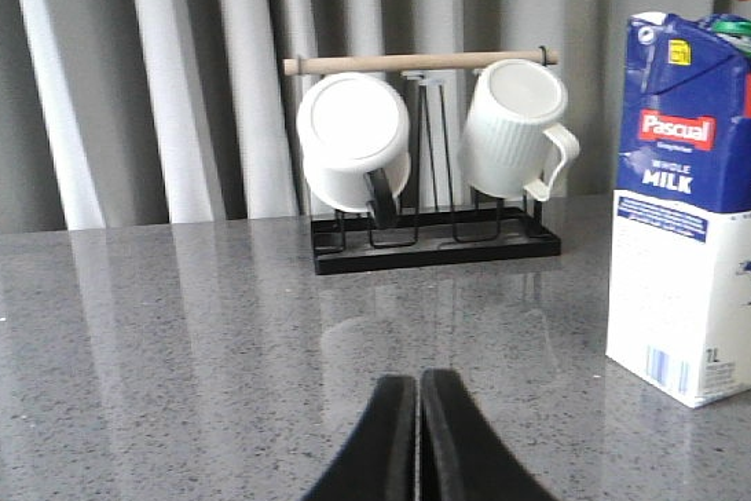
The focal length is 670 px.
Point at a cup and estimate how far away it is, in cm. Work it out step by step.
Pixel: (520, 99)
Edge pixels: (506, 198), (539, 65)
Apparent size = √((539 - 506)² + (198 - 65)²) = 137 px
Real size ≈ 11.5 cm
Depth = focal length × real size / apparent size = 670 × 11.5 / 137 = 56.2 cm
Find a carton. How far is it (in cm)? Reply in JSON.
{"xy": [713, 168], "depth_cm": 32.9}
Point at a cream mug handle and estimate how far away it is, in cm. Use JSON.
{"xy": [563, 139], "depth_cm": 53.5}
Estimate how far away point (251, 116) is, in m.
0.717
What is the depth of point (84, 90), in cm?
68.7
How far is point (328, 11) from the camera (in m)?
0.717
